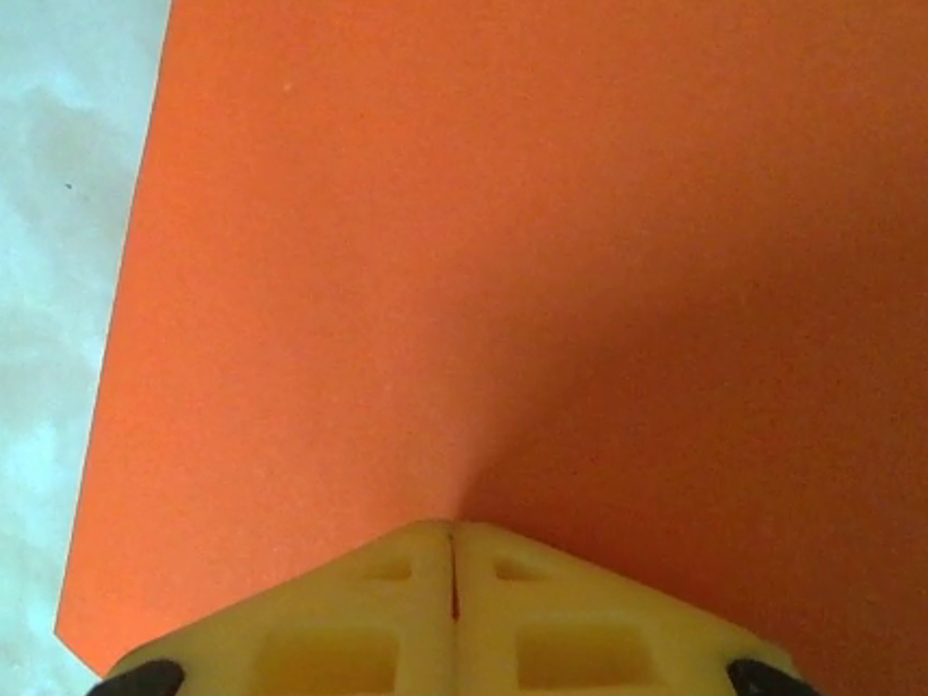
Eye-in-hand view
**Question:** Aligning with the orange sheet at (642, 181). Lateral correction? Vertical correction? (in mm) No need to be exact. Say it as you would aloud.
**Answer:** Right by seventeen millimetres and up by forty-four millimetres.

**Question:** Tell me how far into the scene the orange sheet sits, measured from the camera. (in mm) No need to be exact. Say it as you would aloud.
**Answer:** Seventy-eight millimetres.

